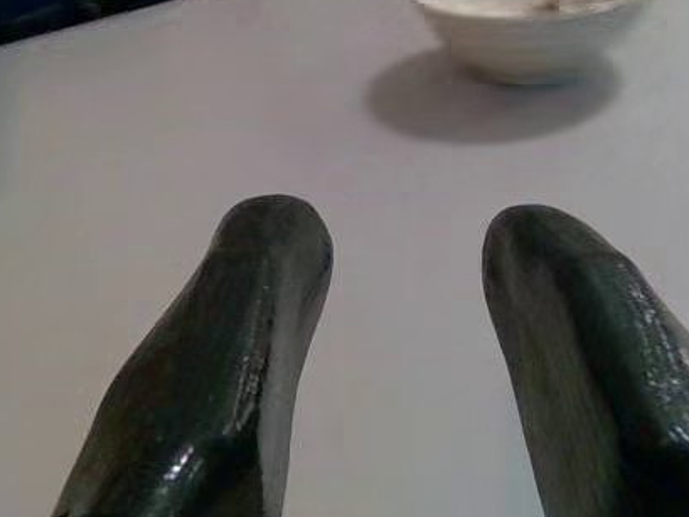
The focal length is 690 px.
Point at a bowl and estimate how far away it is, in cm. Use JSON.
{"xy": [480, 0], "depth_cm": 49.1}
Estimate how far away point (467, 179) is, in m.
0.363
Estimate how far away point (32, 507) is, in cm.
23.1
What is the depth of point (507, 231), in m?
0.096
